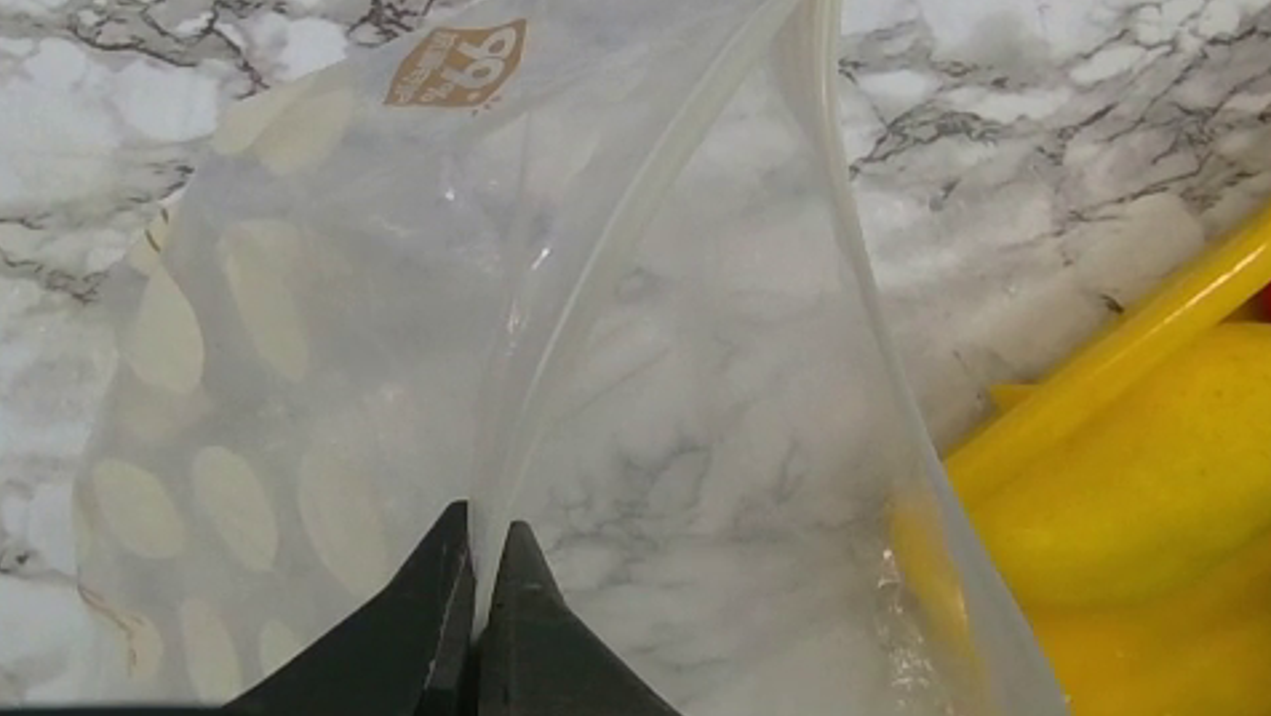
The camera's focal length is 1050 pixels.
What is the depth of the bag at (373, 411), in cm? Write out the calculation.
Real size ≈ 24.6 cm
Endpoints: (81, 470), (877, 311)
Size in the image = √((877 − 81)² + (470 − 311)²) = 812 px
Depth = focal length × real size ÷ size in the image = 1050 × 24.6 ÷ 812 = 31.8 cm
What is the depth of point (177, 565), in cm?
31.5
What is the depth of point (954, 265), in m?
0.321
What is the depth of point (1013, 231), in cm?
32.1
